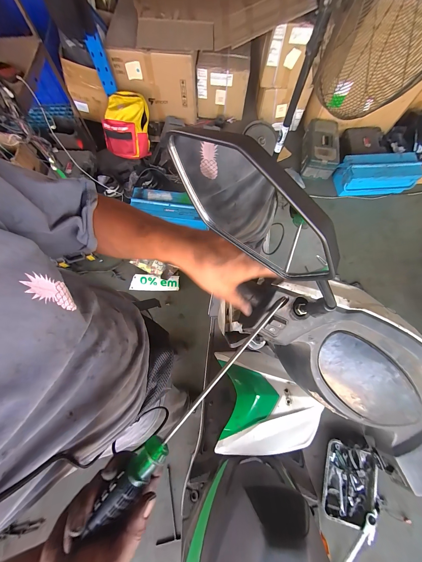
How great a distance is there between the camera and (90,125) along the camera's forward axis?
71.58 inches

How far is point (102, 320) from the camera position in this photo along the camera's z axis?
329mm

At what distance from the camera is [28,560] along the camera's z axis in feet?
0.725

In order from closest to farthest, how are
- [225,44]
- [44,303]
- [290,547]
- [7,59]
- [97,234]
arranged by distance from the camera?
[44,303] < [97,234] < [290,547] < [7,59] < [225,44]

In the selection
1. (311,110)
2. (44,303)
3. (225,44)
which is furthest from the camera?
(311,110)

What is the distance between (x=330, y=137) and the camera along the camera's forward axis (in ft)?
5.277

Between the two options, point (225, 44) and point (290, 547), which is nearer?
point (290, 547)

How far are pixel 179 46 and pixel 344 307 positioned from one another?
2020 millimetres

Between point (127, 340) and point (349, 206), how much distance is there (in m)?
1.871

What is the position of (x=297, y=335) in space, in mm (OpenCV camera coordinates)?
(129, 81, 313)

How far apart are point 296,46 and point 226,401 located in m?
2.069

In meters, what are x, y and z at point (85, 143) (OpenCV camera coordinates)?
(-0.942, -1.038, 1.585)

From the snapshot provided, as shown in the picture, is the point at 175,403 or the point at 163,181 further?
the point at 163,181

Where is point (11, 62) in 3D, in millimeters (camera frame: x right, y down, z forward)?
(-983, -1075, 1039)

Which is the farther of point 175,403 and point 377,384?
point 175,403

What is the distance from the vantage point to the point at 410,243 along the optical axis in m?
1.553

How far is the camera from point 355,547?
103.4 cm

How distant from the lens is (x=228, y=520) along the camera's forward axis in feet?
1.804

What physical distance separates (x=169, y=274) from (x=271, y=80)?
1593 mm

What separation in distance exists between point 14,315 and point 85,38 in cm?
189.2

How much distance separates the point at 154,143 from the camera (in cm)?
175.9

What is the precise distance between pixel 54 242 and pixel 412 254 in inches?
81.71

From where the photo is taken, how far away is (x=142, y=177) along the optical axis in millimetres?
1604
